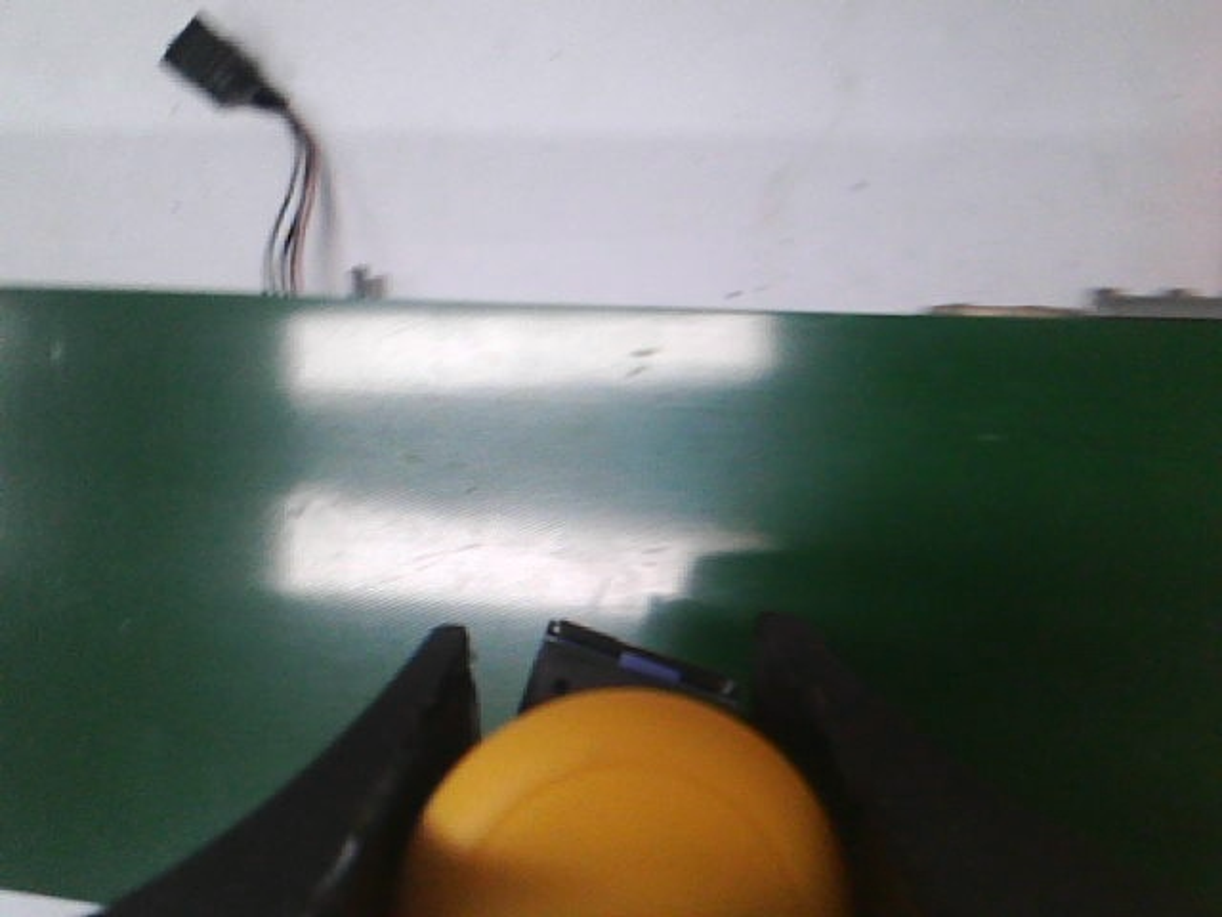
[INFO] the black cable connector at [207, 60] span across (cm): 1.9
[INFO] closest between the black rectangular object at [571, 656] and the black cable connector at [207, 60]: black rectangular object
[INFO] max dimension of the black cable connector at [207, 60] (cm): 4.1
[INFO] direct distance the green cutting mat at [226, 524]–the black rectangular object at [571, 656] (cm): 14.1
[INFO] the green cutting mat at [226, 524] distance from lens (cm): 23.3
